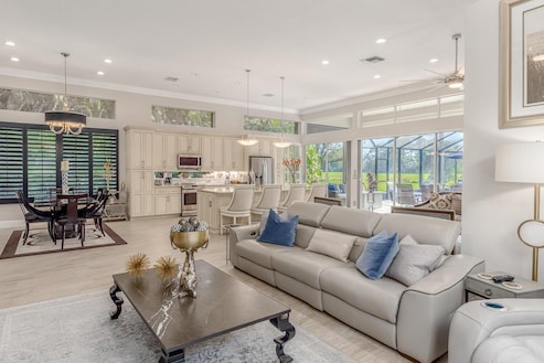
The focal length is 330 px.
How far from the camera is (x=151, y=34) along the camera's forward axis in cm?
501

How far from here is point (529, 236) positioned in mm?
2651

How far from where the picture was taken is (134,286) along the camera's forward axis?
2647mm

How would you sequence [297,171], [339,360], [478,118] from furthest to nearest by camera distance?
[297,171]
[478,118]
[339,360]

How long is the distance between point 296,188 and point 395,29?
331 cm

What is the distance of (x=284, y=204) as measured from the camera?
22.8 feet

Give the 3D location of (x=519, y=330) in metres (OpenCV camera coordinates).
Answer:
(1.37, 0.83, 1.95)

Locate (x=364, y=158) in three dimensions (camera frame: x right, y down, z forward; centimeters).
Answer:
(268, -69, 979)

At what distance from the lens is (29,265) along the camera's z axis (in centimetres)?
429

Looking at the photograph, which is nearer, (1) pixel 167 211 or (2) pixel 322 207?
(2) pixel 322 207

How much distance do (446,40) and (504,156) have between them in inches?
150

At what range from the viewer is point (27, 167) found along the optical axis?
6.92 metres

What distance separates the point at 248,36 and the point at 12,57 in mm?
4635

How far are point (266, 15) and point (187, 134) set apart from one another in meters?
5.01

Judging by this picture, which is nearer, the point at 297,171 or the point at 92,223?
the point at 92,223

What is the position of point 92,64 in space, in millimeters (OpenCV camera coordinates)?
(-3676, -2384, 6383)

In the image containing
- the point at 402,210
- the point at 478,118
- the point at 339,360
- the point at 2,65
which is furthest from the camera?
the point at 2,65

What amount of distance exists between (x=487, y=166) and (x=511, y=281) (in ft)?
3.26

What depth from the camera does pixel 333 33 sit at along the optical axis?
5160 millimetres

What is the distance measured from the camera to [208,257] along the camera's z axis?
4.86m

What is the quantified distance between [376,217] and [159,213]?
6.35m

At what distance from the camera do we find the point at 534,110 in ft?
8.75

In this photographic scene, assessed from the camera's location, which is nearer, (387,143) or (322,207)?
(322,207)
